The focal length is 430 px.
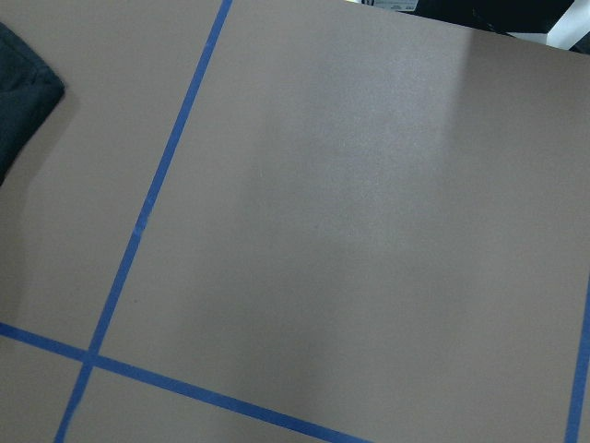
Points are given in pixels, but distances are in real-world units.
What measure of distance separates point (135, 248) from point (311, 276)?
0.162 meters

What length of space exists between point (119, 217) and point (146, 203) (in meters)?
0.028

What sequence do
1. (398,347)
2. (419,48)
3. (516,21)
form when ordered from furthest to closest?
(516,21) → (419,48) → (398,347)

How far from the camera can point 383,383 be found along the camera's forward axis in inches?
14.05

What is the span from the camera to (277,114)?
0.414 m

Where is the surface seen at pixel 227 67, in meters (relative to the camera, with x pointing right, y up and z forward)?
(-0.069, 0.152, 0.427)

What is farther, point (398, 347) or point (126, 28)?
point (126, 28)

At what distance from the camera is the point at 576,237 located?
37.7 cm

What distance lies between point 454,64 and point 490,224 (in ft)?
0.533

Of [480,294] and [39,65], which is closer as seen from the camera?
[480,294]

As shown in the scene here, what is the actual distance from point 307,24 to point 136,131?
0.202m

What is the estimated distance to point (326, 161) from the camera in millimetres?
401

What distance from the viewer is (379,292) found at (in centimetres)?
37.3

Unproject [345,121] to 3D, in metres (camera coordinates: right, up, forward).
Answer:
(0.047, 0.095, 0.410)

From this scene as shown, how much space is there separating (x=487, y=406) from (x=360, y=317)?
0.124 meters

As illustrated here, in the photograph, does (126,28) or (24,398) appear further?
(126,28)

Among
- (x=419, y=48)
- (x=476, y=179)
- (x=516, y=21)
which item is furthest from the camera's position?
(x=516, y=21)

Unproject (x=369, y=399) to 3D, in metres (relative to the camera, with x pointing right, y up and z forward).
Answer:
(0.061, -0.149, 0.355)

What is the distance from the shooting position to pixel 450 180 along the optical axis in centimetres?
39.3

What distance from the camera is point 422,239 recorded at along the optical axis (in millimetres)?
382

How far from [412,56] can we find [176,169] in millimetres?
256

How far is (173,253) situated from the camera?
388mm

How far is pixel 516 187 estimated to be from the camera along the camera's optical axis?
38.9cm
